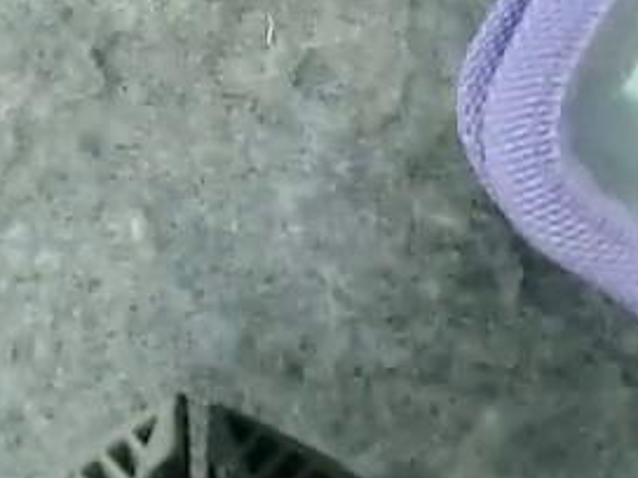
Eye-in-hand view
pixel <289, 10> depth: 173mm.
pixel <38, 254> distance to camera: 160mm.
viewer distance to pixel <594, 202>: 158mm.
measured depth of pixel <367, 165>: 165mm.
